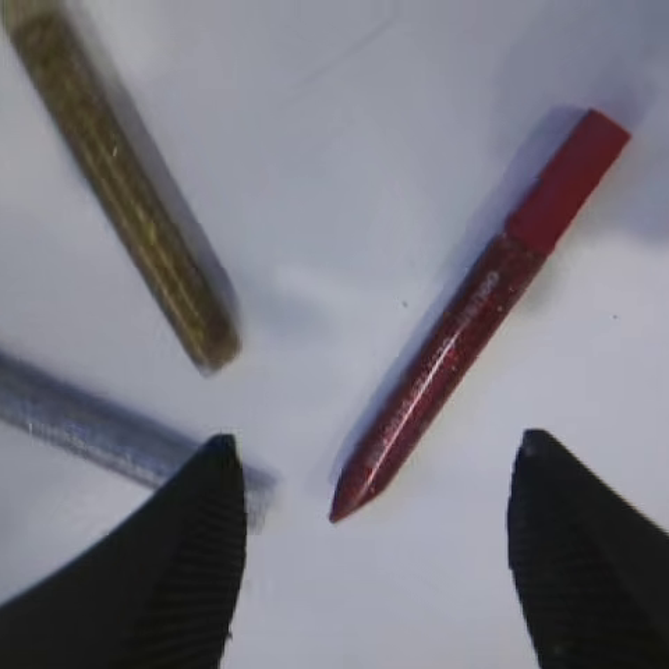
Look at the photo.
Prompt: Looking from the camera, should the label 'the red glue pen seen at [513, 257] is on the left of the gold pen seen at [46, 42]' be rejected?
Response: yes

Prompt: Which direction, right or left, is a sideways-moving arm going if it passes over the red glue pen seen at [513, 257] before the gold pen seen at [46, 42]?
Response: left

